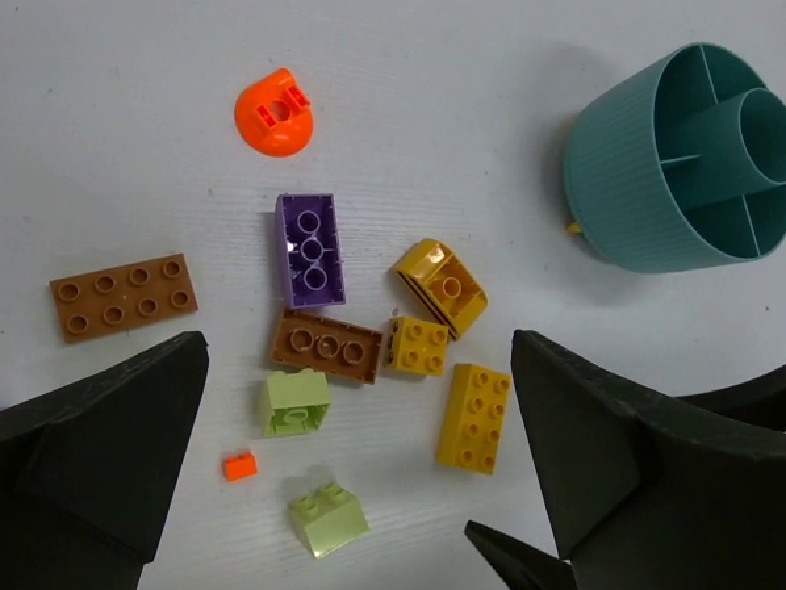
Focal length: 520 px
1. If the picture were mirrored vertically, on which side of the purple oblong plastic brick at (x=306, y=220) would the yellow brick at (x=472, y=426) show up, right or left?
right
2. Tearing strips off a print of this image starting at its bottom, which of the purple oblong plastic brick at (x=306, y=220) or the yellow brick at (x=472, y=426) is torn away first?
the yellow brick
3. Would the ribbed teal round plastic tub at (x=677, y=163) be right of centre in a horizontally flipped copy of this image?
no
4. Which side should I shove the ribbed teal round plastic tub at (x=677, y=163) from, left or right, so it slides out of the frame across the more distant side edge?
right
